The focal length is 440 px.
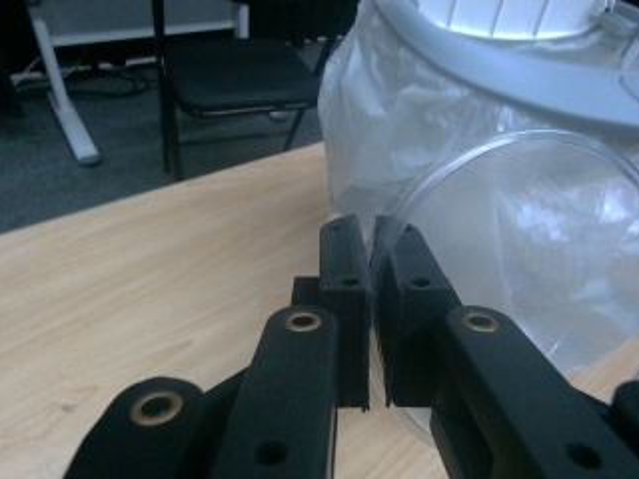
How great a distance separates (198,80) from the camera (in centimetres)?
103.8

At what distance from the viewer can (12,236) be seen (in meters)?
0.403

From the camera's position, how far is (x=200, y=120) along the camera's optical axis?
5.380 feet

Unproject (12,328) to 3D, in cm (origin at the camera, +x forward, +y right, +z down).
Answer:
(33.6, -23.7, 6.9)

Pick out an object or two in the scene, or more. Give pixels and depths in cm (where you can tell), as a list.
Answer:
- clear plastic cup [544, 248]
- small bin [462, 130]: 18.0 cm

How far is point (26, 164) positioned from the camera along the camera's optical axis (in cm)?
140.9

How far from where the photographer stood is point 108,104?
1.726 metres

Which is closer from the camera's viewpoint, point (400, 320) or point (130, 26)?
point (400, 320)

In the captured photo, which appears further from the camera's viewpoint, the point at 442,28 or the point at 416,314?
the point at 442,28

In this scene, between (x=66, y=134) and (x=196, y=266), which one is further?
(x=66, y=134)

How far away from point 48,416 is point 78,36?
1.652m

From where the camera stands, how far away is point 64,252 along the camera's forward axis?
39.7cm

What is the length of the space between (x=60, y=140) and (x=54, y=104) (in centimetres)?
18.7

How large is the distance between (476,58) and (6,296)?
38.7 cm

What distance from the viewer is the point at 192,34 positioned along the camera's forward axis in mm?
1821

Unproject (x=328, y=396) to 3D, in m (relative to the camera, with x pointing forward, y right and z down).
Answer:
(0.056, 0.001, 0.020)

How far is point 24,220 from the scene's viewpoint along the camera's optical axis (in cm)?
123.7

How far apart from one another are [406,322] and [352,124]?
16.0 cm
